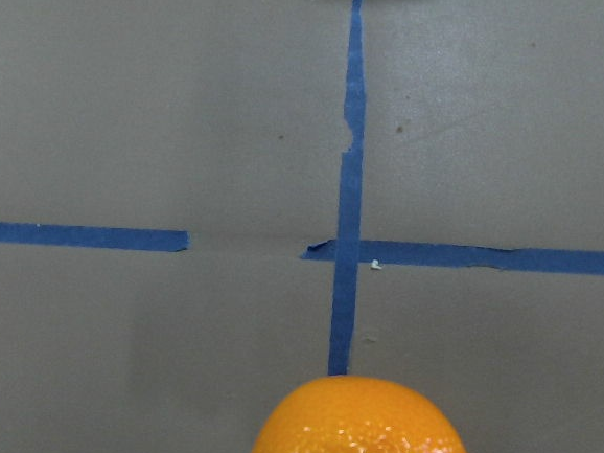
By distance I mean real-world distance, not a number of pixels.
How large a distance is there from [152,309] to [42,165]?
0.09 m

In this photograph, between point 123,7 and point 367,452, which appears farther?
point 123,7

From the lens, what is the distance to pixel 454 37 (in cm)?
22.9

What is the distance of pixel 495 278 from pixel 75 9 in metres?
0.25

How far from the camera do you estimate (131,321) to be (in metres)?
0.22

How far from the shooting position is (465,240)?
0.21 metres

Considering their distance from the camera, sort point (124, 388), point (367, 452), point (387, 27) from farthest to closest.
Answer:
point (387, 27), point (124, 388), point (367, 452)

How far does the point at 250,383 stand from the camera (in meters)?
0.20

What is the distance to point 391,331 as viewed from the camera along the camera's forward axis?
0.666 ft

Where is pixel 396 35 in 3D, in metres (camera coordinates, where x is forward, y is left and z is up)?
(0.233, -0.046, 0.093)

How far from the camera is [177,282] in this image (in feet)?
0.72

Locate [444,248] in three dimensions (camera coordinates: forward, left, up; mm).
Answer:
(208, -61, -9)

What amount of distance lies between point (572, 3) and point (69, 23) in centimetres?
25.3

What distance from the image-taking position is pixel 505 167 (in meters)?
0.21

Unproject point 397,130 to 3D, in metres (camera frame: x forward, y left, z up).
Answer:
(0.222, -0.044, 0.044)

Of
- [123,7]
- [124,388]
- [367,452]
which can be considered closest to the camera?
[367,452]

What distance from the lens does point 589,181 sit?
0.21 metres

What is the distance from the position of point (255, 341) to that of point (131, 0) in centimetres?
18.9

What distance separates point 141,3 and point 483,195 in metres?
0.20

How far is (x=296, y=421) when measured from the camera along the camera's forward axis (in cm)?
15.5

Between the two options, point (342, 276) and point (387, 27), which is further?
point (387, 27)

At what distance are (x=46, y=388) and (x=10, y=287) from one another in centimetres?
5.1

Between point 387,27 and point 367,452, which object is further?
point 387,27
